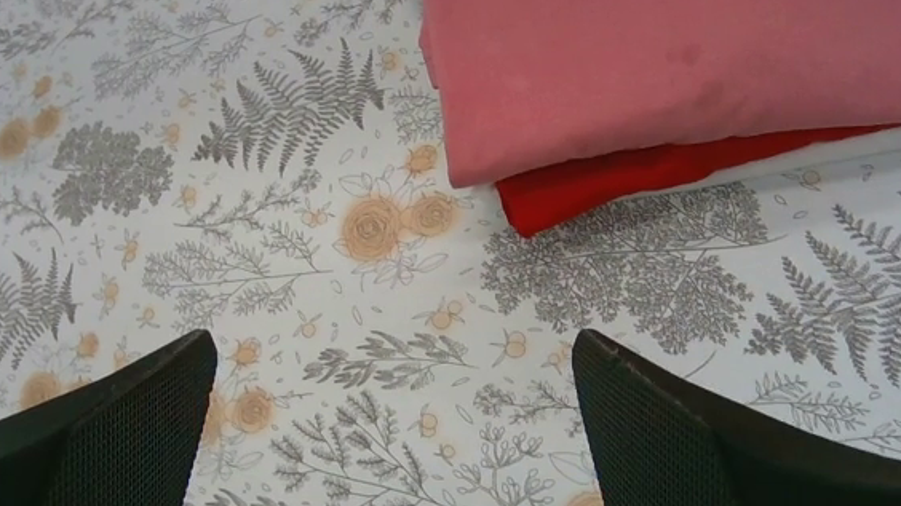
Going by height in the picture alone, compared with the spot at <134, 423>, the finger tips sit higher.
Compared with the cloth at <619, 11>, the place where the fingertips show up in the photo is lower.
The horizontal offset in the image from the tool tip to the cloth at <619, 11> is 0.105 metres to the right.
